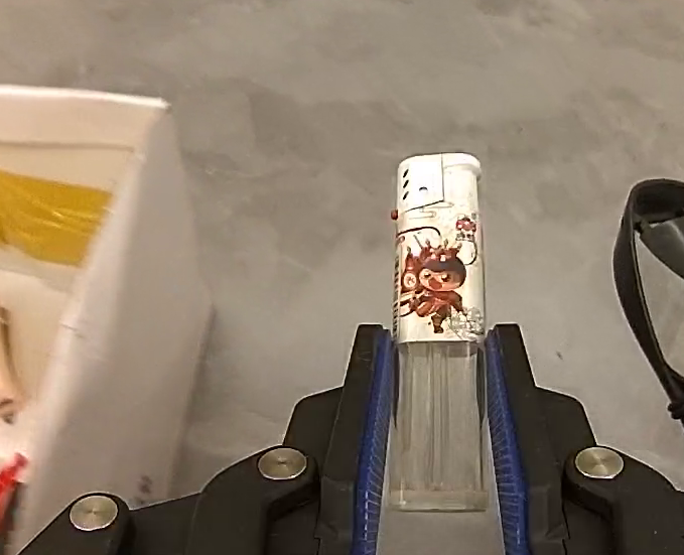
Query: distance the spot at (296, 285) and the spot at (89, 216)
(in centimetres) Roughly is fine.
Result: It's about 11 cm.
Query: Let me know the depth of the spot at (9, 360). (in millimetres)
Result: 256 mm from the camera.
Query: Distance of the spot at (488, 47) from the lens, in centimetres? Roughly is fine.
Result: Depth: 43 cm.
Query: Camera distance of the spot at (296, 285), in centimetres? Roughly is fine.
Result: About 30 cm.
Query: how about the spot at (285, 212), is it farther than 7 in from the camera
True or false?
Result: true
